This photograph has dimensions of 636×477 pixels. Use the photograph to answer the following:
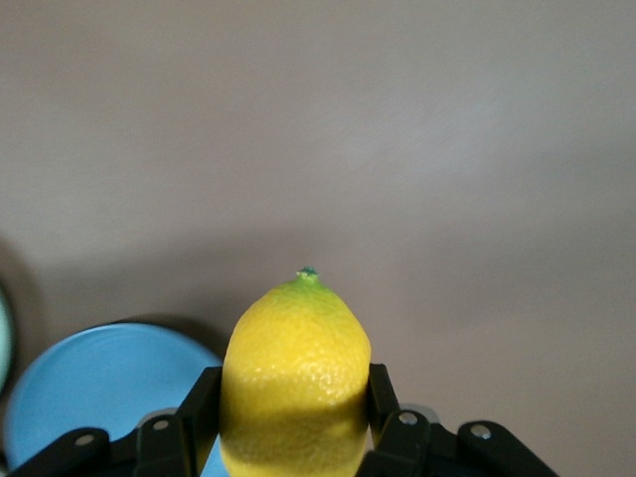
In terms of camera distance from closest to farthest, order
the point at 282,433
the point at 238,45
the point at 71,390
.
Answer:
1. the point at 282,433
2. the point at 238,45
3. the point at 71,390

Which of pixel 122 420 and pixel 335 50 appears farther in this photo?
pixel 122 420

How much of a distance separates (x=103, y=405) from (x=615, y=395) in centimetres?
45.8

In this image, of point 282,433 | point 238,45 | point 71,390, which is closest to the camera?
point 282,433

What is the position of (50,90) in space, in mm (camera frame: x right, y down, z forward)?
(-216, -119, 304)

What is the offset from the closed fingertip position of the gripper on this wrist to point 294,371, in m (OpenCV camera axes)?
(0.002, -0.016, -0.036)

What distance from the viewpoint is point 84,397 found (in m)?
0.327

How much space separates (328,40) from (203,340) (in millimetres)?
270

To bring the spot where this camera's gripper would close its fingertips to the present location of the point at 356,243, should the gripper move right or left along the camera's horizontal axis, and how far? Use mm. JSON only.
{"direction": "right", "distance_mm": 41}

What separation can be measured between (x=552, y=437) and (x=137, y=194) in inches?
16.88

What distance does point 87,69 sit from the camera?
0.302 m

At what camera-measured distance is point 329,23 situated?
0.995 ft

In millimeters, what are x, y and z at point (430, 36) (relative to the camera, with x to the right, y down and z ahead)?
(89, -164, 306)

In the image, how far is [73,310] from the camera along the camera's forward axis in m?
0.326

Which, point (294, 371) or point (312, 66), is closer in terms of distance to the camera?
point (294, 371)

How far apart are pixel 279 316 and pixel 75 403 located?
0.294 m

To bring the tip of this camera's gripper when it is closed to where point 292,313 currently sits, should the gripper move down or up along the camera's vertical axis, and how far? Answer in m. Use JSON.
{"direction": "up", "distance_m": 0.033}

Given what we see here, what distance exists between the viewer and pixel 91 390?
0.327 meters

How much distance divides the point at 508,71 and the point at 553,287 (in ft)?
0.619

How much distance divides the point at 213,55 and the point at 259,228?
14.3cm

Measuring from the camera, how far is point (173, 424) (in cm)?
11.2

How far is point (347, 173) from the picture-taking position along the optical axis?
0.318m

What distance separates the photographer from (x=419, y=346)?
0.338 metres

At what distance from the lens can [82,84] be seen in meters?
0.304

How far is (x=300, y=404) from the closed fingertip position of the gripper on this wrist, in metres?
0.040

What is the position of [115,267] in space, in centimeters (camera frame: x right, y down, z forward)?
(-17.3, 2.3, 32.2)
